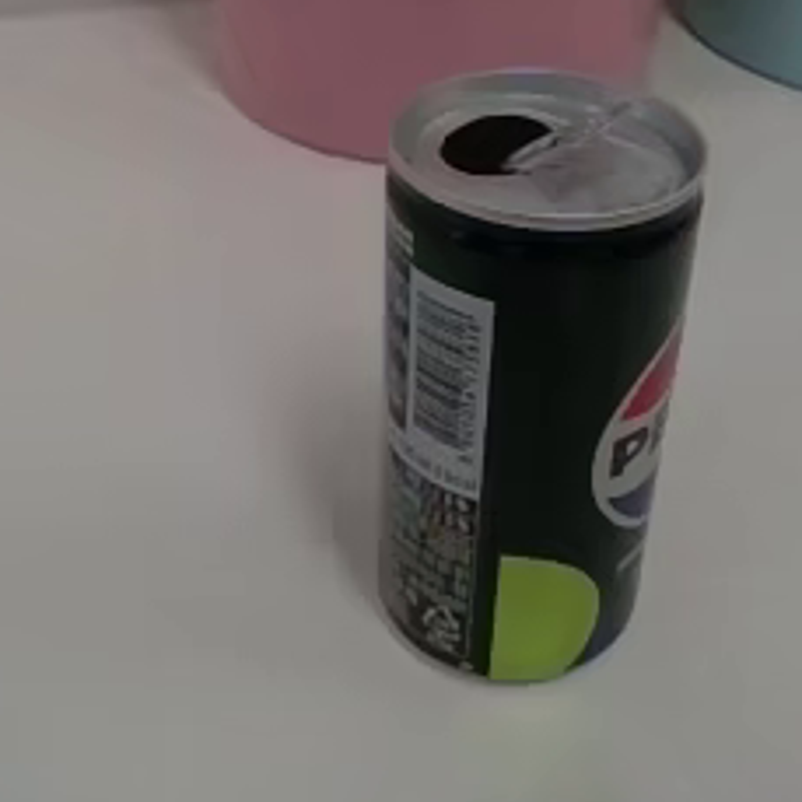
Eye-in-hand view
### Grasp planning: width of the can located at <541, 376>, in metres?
0.050

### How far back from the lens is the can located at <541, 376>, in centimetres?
21.9

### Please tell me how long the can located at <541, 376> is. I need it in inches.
4.5

